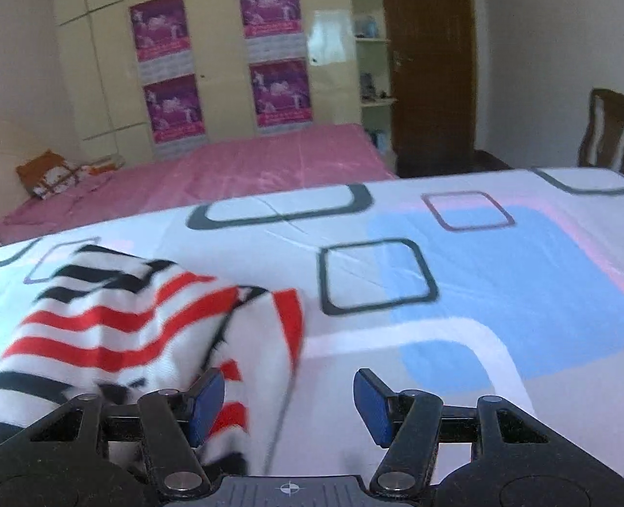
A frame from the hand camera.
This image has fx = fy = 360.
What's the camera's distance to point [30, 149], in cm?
159cm
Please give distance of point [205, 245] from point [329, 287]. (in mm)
171mm
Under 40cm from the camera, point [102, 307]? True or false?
true
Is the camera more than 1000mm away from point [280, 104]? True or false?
true
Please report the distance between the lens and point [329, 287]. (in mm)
324mm
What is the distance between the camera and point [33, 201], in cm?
153cm
